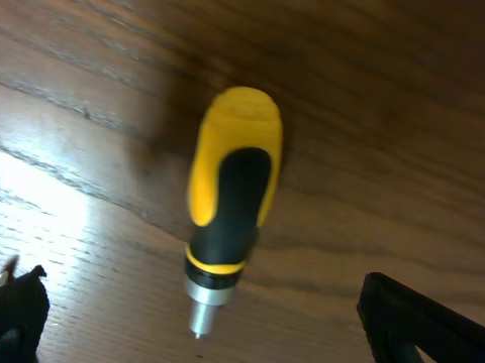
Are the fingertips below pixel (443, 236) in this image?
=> yes
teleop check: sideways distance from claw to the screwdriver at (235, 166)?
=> right: 1.1 centimeters
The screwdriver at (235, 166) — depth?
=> approx. 10.2 centimeters
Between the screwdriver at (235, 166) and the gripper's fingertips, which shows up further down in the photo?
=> the gripper's fingertips
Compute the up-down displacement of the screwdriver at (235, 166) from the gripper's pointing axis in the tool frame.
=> up: 3.2 centimeters
